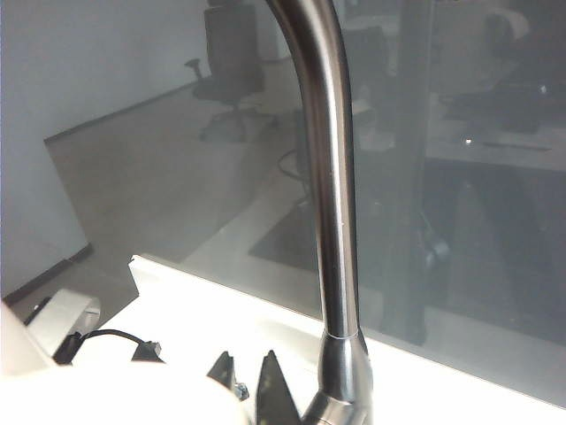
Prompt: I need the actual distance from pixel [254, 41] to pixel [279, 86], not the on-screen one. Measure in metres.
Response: 0.03

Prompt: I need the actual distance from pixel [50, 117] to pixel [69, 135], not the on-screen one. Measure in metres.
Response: 0.03

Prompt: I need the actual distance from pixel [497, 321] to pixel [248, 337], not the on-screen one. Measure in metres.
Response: 0.26

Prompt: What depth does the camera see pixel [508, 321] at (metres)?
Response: 0.29

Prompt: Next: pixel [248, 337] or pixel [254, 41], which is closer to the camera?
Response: pixel [254, 41]

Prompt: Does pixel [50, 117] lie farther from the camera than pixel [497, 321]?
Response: yep

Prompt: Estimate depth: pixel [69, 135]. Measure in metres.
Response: 0.47

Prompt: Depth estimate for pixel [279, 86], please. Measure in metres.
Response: 0.29

